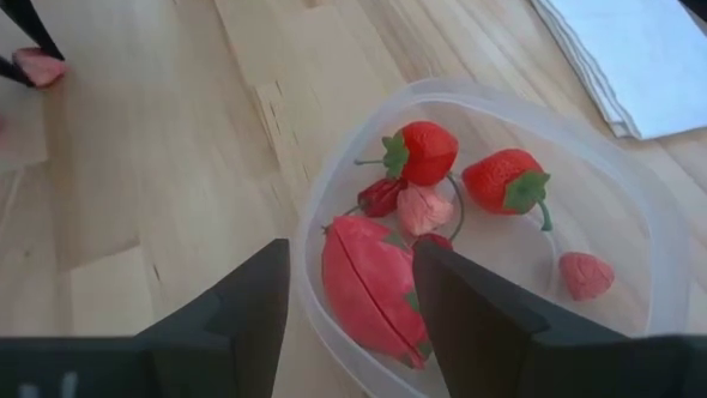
In the tool frame, the pink fruit seen at <585, 271> is offset from the fingertips by 5.0 in right, 2.3 in down and 3.0 in forward.
With the gripper as reference, the produce seen at <506, 180> sits to the right.
The produce seen at <506, 180> lies ahead of the gripper tips, along the gripper axis, by 3.9 in.
In the photo, the stem seen at <548, 229> is found to the right of the gripper.
The z-distance from the camera to the stem seen at <548, 229> is 9.2 in.
